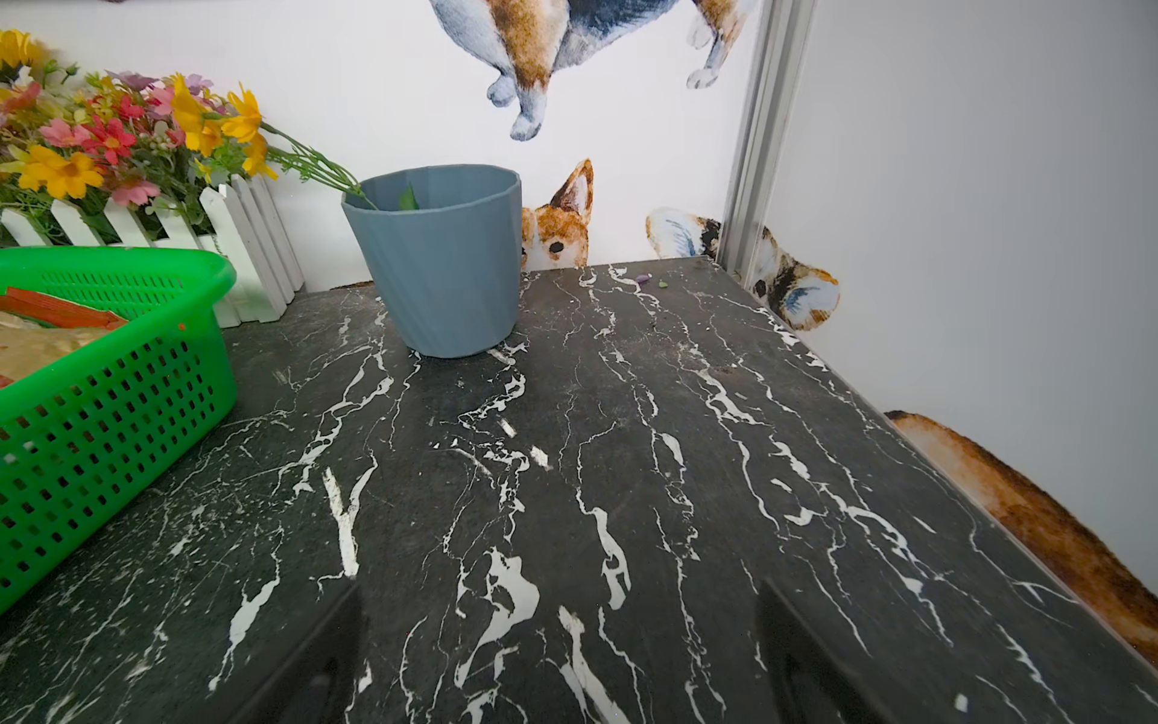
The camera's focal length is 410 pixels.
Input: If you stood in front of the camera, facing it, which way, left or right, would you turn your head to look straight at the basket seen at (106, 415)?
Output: Right.
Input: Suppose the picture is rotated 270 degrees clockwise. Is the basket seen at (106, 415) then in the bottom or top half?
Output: Bottom.
